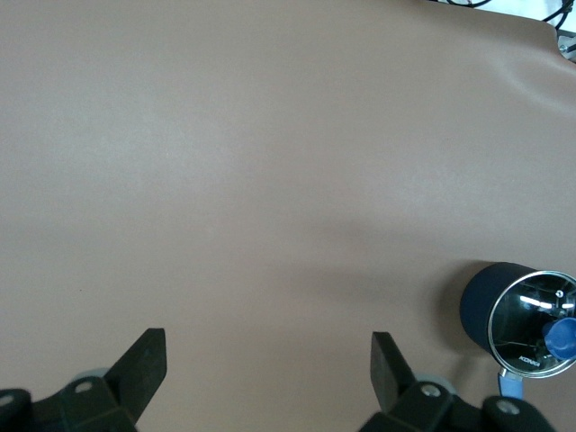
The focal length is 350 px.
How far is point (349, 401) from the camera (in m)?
0.608
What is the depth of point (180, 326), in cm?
57.0
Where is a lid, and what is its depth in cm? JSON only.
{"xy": [541, 299], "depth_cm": 54.5}
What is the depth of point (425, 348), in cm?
61.2
